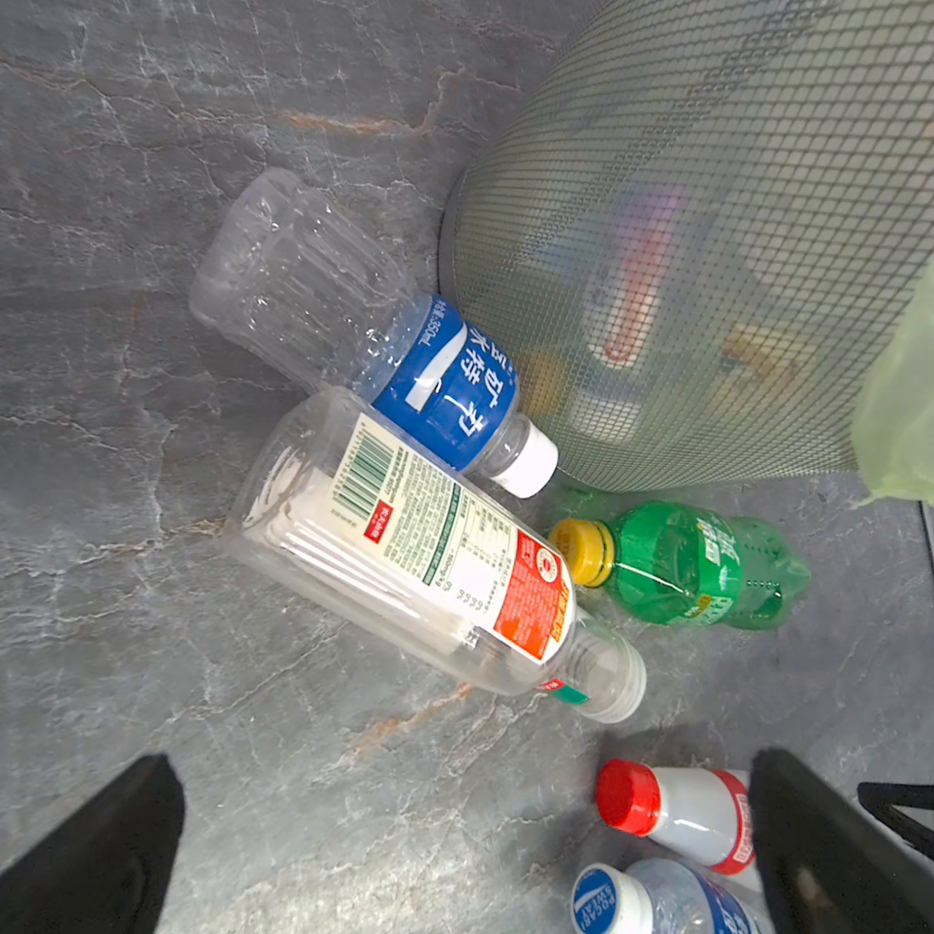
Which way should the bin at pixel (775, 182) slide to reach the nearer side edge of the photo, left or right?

right

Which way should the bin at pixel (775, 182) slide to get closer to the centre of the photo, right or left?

left

